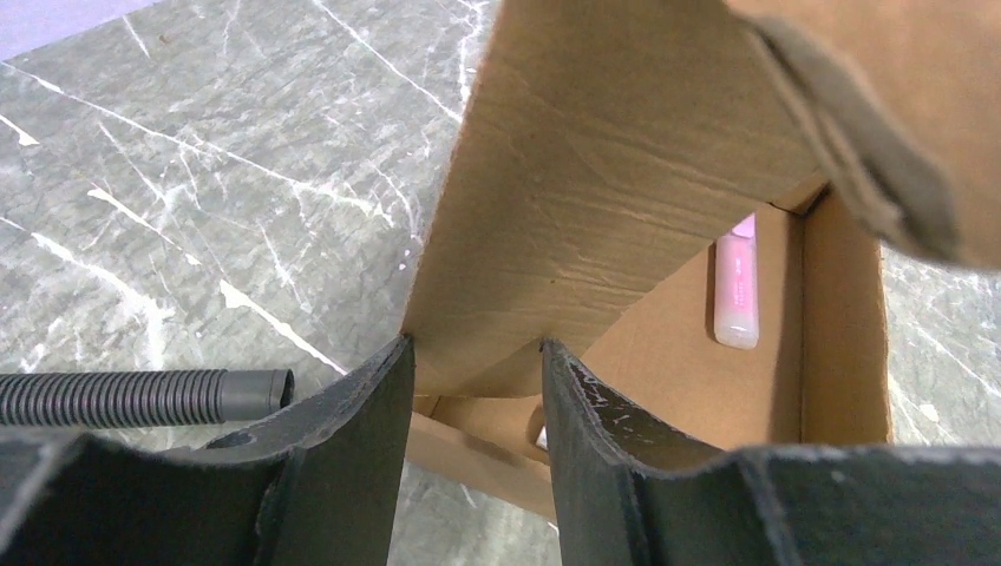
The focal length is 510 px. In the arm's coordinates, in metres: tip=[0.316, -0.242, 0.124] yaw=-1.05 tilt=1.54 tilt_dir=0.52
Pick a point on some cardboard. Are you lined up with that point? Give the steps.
Cardboard: at (630, 142)
Going straight down, the gripper lands at: (478, 345)
Error right in the picture ≈ 0.021 m
Error up in the picture ≈ -0.005 m (measured parallel to the ground, though from here the point appears above the landing spot)
Picture right, in the arm's axes = (cos(yaw), sin(yaw)) = (cos(-1.05), sin(-1.05)) = (0.498, -0.867)
Picture up, in the arm's axes = (-sin(yaw), cos(yaw)) = (0.867, 0.498)
Move = error right * picture right + error up * picture up = 0.021 * (0.498, -0.867) + (-0.005) * (0.867, 0.498) = (0.006, -0.021) m
Goal = tip + move = (0.316, -0.242) + (0.006, -0.021) = (0.322, -0.263) m
Length of the move = sqrt(0.006^2 + (-0.021)^2) = 0.022 m
Lined up (within 0.02 m)? 0.022 >= 0.02, so no
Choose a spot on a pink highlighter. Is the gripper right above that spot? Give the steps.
Pink highlighter: at (734, 315)
Going straight down, the gripper lands at: (478, 345)
Error right in the picture ≈ 0.145 m
Error up in the picture ≈ 0.085 m
Picture right, in the arm's axes = (cos(yaw), sin(yaw)) = (cos(-1.05), sin(-1.05)) = (0.498, -0.867)
Picture up, in the arm's axes = (-sin(yaw), cos(yaw)) = (0.867, 0.498)
Move = error right * picture right + error up * picture up = 0.145 * (0.498, -0.867) + 0.085 * (0.867, 0.498) = (0.146, -0.083) m
Goal = tip + move = (0.316, -0.242) + (0.146, -0.083) = (0.462, -0.325) m
Length of the move = sqrt(0.146^2 + (-0.083)^2) = 0.168 m
Lined up (within 0.02 m)? 0.168 >= 0.02, so no
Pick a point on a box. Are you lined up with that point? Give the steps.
Box: at (793, 389)
Going straight down, the gripper lands at: (478, 345)
Error right in the picture ≈ 0.175 m
Error up in the picture ≈ 0.048 m (measured parallel to the ground, though from here the point appears below the landing spot)
Picture right, in the arm's axes = (cos(yaw), sin(yaw)) = (cos(-1.05), sin(-1.05)) = (0.498, -0.867)
Picture up, in the arm's axes = (-sin(yaw), cos(yaw)) = (0.867, 0.498)
Move = error right * picture right + error up * picture up = 0.175 * (0.498, -0.867) + 0.048 * (0.867, 0.498) = (0.129, -0.128) m
Goal = tip + move = (0.316, -0.242) + (0.129, -0.128) = (0.445, -0.370) m
Length of the move = sqrt(0.129^2 + (-0.128)^2) = 0.182 m
Lined up (within 0.02 m)? 0.182 >= 0.02, so no
